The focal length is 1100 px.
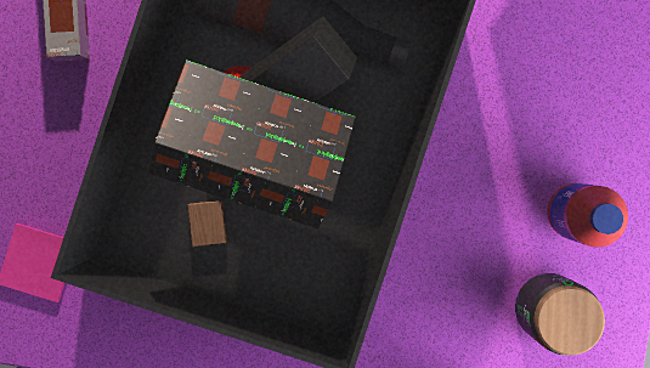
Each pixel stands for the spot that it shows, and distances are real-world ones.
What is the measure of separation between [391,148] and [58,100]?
0.370 metres

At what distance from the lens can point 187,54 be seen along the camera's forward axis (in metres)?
1.203

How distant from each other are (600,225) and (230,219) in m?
0.396

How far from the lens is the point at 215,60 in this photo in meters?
1.203

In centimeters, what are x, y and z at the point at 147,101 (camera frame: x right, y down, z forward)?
(-19.4, -9.1, 120.4)

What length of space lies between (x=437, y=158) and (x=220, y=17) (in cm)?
28.3

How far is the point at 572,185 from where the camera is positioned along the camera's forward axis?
118.8 centimetres

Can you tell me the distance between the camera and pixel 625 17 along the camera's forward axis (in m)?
1.210

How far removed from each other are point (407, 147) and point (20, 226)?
431mm

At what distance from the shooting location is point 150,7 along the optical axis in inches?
41.73

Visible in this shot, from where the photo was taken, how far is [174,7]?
1199 millimetres

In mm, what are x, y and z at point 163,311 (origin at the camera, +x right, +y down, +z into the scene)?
(-153, 121, 1043)

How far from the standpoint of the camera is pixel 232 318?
1116 millimetres

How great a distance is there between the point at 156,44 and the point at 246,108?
0.186m

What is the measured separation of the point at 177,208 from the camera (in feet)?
3.962

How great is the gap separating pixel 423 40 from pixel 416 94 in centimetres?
5.9

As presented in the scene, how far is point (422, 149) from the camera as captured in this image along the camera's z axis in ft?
3.417

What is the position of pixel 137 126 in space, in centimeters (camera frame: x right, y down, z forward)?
(-20.5, -6.3, 120.4)
